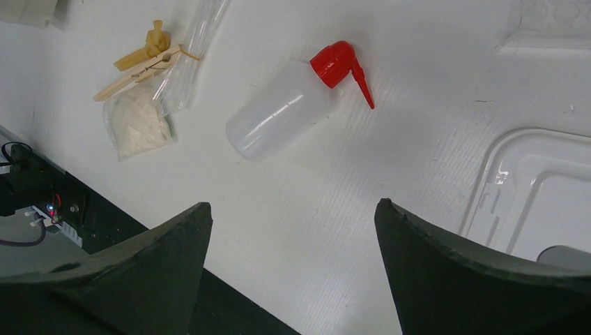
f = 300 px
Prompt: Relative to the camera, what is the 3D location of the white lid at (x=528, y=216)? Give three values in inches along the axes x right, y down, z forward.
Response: 8.1, 1.6, 10.4

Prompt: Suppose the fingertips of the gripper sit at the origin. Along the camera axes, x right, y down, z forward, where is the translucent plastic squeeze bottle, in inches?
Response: -0.5, -2.9, 5.5

